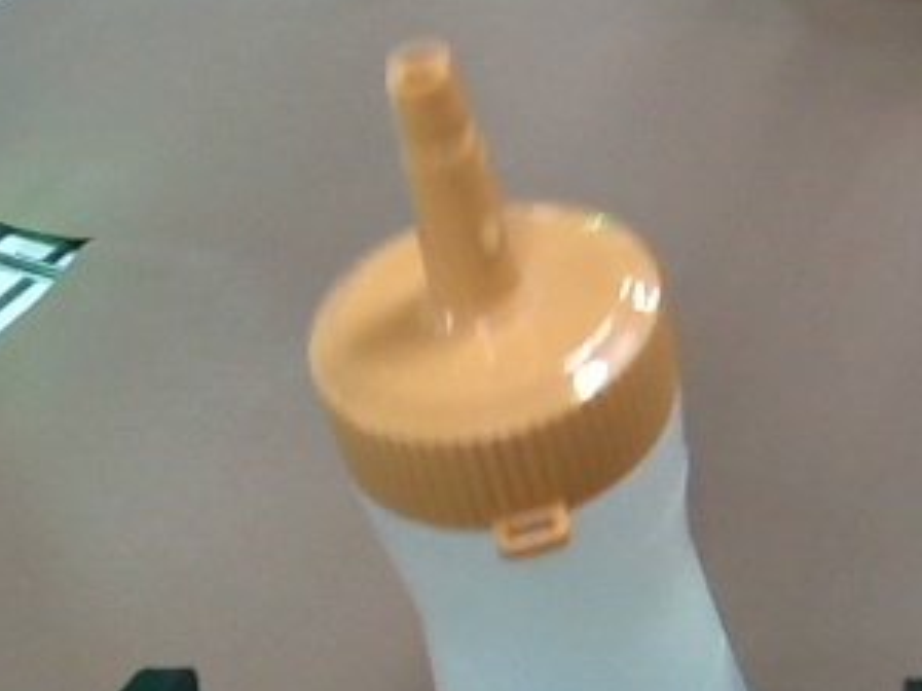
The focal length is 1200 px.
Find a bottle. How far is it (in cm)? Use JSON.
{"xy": [491, 356], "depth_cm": 16.2}
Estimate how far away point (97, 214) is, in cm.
51.0
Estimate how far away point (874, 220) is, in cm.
43.6
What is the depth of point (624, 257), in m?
0.18
